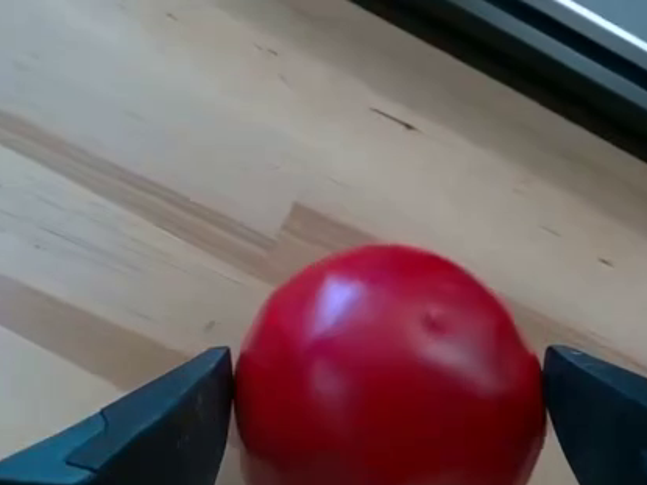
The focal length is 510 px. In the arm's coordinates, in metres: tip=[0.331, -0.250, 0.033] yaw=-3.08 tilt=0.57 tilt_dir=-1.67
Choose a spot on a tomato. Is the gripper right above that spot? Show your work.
Tomato: at (385, 396)
Where the gripper would land: (397, 369)
Gap right in the picture ≈ -0.005 m
Gap up in the picture ≈ -0.006 m
Picture right, in the arm's axes = (cos(yaw), sin(yaw)) = (cos(-3.08), sin(-3.08)) = (-0.998, -0.062)
Picture up, in the arm's axes = (-sin(yaw), cos(yaw)) = (0.062, -0.998)
Move = gap right * picture right + gap up * picture up = -0.005 * (-0.998, -0.062) + (-0.006) * (0.062, -0.998) = (0.005, 0.006) m
New position = tip + move = (0.331, -0.250) + (0.005, 0.006) = (0.336, -0.244) m
Length of the move = sqrt(0.005^2 + 0.006^2) = 0.008 m
Lined up (within 0.02 m)? 0.008 < 0.02, so yes
